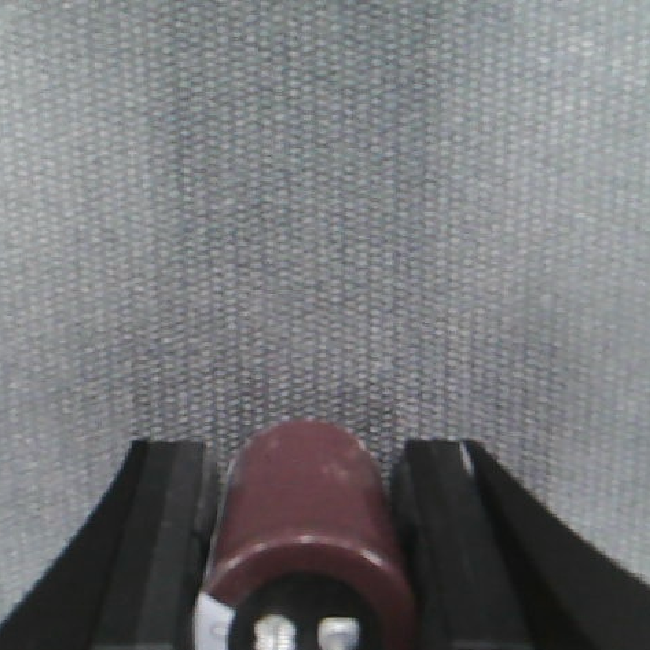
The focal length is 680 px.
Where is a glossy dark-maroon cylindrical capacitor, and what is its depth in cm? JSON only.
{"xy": [305, 580], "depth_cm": 8.5}
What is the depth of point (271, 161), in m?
0.125
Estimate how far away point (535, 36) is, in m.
0.123
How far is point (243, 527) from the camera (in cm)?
9.1
